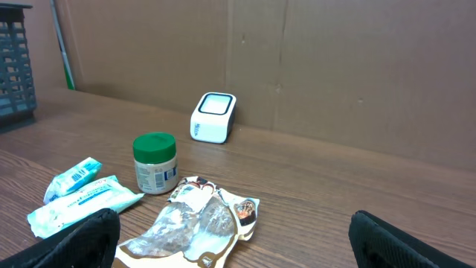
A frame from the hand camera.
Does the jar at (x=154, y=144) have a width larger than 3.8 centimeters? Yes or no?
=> Yes
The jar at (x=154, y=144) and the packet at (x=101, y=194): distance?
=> Straight line: 10.1 centimeters.
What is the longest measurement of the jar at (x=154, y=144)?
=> That's around 9.9 centimeters.
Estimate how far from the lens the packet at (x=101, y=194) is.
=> That's 34.4 centimeters.
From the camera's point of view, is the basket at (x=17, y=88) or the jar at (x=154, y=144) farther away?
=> That's the basket.
